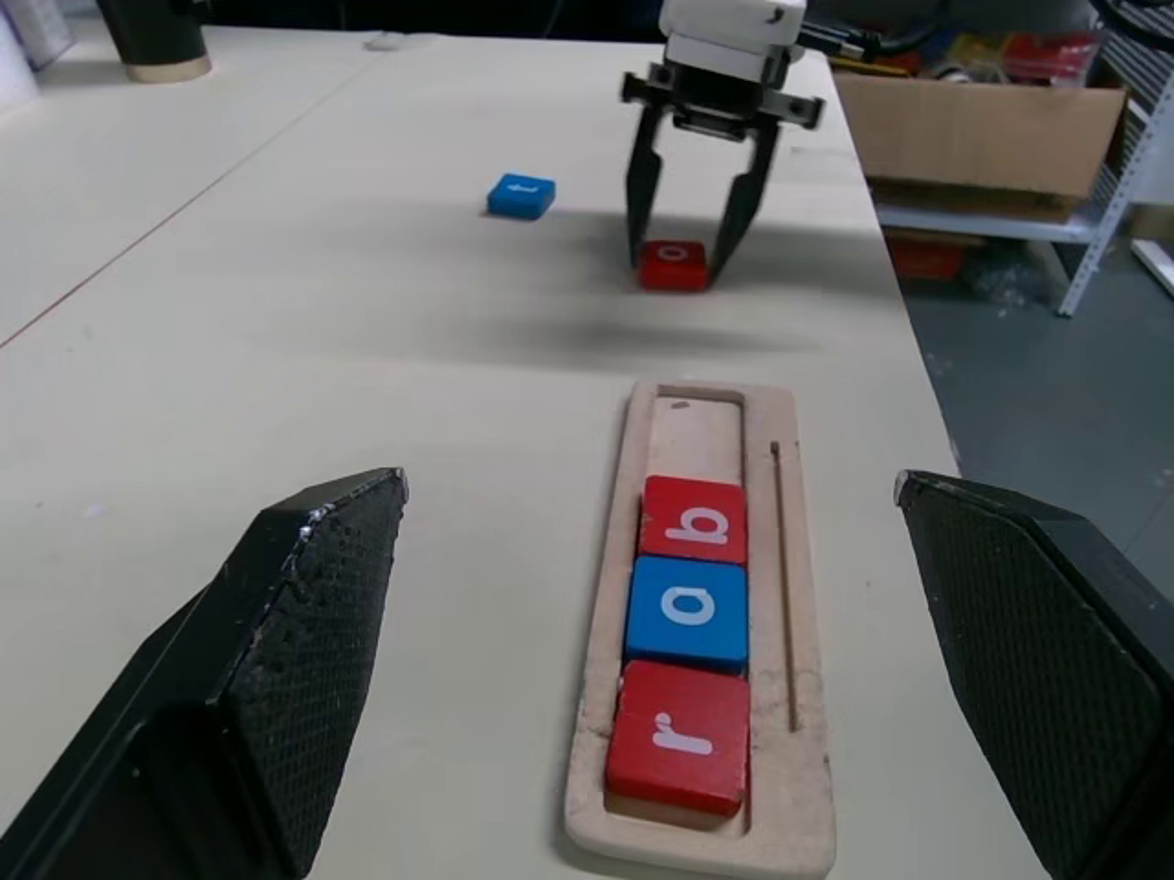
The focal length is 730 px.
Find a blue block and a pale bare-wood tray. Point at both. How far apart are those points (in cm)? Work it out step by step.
Blue block: pixel (686, 605), depth ≈ 19.8 cm
Pale bare-wood tray: pixel (699, 431), depth ≈ 26.6 cm
Offset across the image ≈ 5.0 cm
Depth offset = 26.6 − 19.8 = 6.8 cm
Straight-line distance = √(offset across the image² + depth offset²) = √(5.0² + 6.8²) = 8.4 cm
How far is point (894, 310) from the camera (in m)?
0.34
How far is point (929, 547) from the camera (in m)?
0.10
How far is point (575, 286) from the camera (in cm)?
34.4
